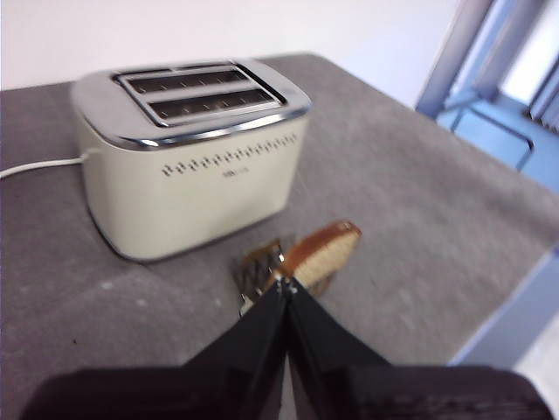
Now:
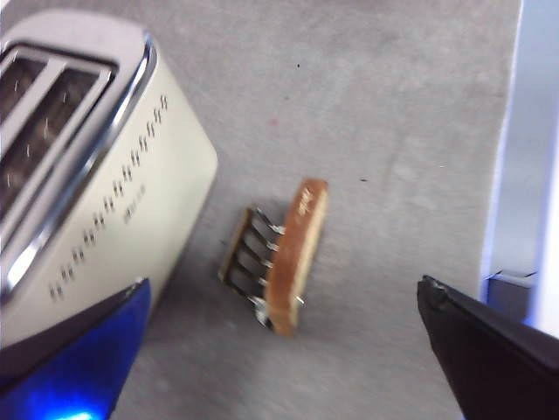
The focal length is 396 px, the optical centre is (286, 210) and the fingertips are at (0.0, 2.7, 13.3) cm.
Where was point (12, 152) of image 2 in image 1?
[194, 100]
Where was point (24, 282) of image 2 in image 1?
[160, 147]
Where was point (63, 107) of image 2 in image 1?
[239, 102]
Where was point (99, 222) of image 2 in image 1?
[214, 160]
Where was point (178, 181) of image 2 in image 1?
[261, 189]
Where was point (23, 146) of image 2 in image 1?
[203, 102]
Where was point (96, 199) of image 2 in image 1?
[222, 148]
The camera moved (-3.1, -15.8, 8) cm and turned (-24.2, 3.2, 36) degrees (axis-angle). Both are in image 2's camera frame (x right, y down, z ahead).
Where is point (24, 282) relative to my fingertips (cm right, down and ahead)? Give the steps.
Same point in image 1: (160, 147)
Lens distortion: small
Without the rotation = (160, 147) rotated by (24.2, -3.2, -36) degrees = (49, 75)
Disparity in y = 75 − 282 = -207 px
Pixels from centre = 75 − 210 = -135 px
Depth = (focal length × move down − pixels from centre × move ahead) / disparity = (396 × (-15.8) − (-135) × 8) / (-207) = (-6256.8 − (-1080)) / (-207) = -5176.8 / (-207) = 25.0 cm
Right of the camera = (x − centre x) × depth / focal length = (24 − 286) × 25.0 / 396 = -16.5 cm
Down from the camera = (y − centre y) × depth / focal length = (282 − 210) × 25.0 / 396 = 4.5 cm
From the fingertips = (right, down, depth) − fingertips = (-16.5, 4.5, 25.0) − (0.0, 2.7, 13.3) = (-16.5, 1.8, 11.7) cm
Between the fingers? no
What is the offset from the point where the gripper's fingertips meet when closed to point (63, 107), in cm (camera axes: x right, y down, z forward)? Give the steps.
Same point in image 1: (239, 102)
Lens distortion: small
Without the rotation = (239, 102) rotated by (24.2, -3.2, -36) degrees = (79, -31)
Disparity in y = -31 − 107 = -138 px
Pixels from centre = -31 − 210 = -241 px
Depth = (focal length × move down − pixels from centre × move ahead) / disparity = (396 × (-15.8) − (-241) × 8) / (-138) = (-6256.8 − (-1928)) / (-138) = -4328.8 / (-138) = 31.4 cm
Right of the camera ≈ -17.5 cm
Down from the camera ≈ -8.1 cm
From the fingertips = (right, down, depth) − fingertips = (-17.5, -8.1, 31.4) − (0.0, 2.7, 13.3) = (-17.5, -10.8, 18.1) cm
Between the fingers? no
